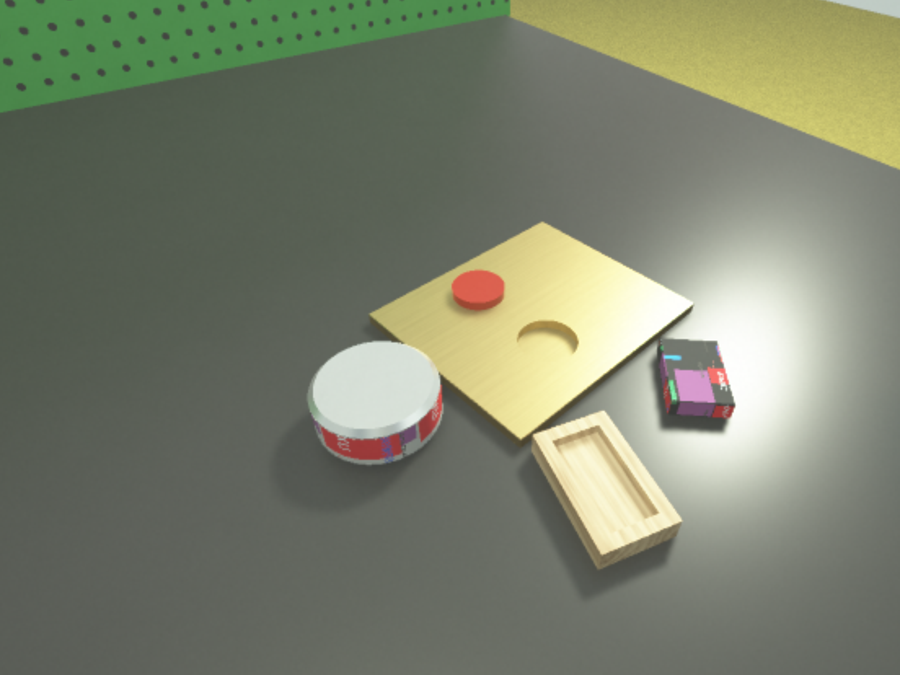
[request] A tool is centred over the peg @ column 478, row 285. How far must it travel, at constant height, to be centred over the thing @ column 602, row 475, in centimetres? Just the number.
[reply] 20.0
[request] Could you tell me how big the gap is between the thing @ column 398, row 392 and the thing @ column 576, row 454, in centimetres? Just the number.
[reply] 6.4
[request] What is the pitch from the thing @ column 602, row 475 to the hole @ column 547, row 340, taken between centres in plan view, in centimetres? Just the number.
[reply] 12.9
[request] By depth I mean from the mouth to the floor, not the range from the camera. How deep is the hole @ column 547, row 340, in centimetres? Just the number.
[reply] 0.8
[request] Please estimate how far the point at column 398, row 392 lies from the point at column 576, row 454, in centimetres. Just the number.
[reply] 12.0
